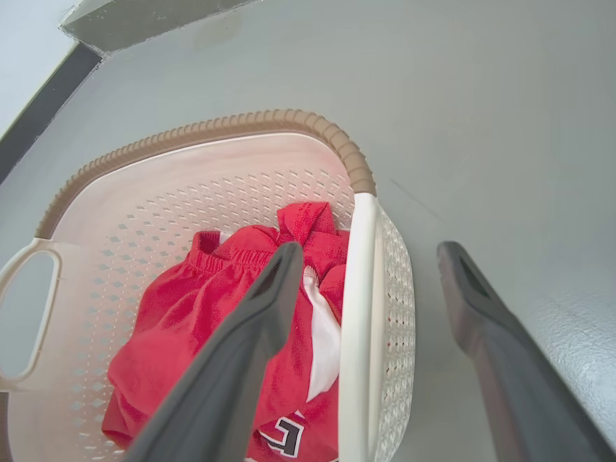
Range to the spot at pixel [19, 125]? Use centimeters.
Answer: Its depth is about 81.6 cm.
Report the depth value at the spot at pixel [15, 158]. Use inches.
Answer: The spot at pixel [15, 158] sits about 33.4 in away.
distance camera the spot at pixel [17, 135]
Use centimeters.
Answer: That's 82.6 cm.
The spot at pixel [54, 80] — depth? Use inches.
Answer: About 31.3 in.
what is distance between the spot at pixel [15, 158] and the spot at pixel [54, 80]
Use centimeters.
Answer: Straight line: 20.4 cm.
